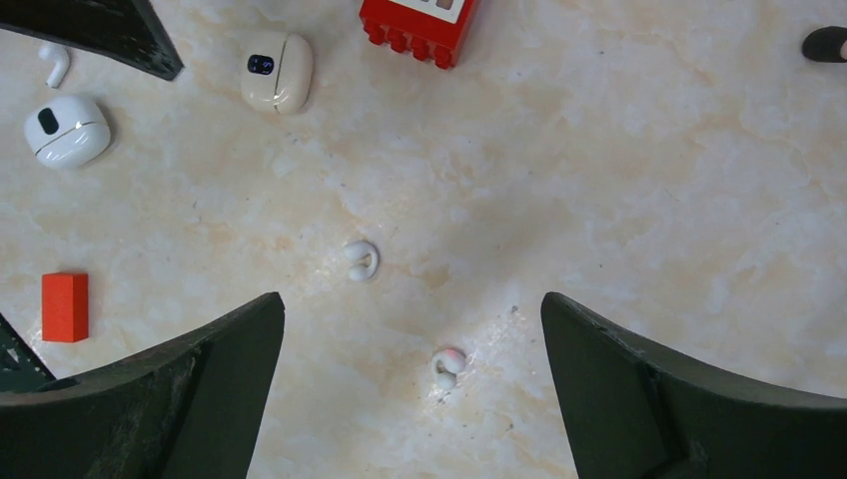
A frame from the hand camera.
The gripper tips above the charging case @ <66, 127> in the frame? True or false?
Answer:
False.
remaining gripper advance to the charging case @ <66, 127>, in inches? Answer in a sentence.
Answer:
The remaining forward travel before the fingers are even with the charging case @ <66, 127> is 6.7 inches.
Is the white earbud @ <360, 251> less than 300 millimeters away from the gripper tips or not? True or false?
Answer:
true
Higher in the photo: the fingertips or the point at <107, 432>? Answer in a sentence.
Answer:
In the photo, the fingertips appear higher than the point at <107, 432>.
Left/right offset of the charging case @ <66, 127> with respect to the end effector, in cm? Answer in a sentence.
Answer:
For the fingers to line up with the charging case @ <66, 127>, the hand should shift 24.2 centimeters left.
